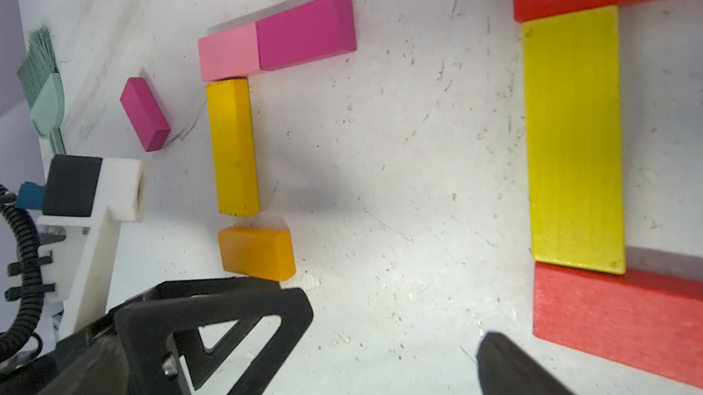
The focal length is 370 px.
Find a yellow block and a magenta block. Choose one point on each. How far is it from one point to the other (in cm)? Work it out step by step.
Yellow block: at (567, 44), depth ≈ 13.7 cm
Magenta block: at (310, 32), depth ≈ 20.6 cm
Offset across the image ≈ 9.5 cm
Depth offset = 20.6 − 13.7 = 6.9 cm
Straight-line distance = √(offset across the image² + depth offset²) = √(9.5² + 6.9²) = 11.7 cm
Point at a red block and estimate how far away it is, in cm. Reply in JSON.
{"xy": [682, 329], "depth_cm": 12.5}
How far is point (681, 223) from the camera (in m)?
0.134
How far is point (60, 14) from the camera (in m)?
0.456
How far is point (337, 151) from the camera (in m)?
0.223
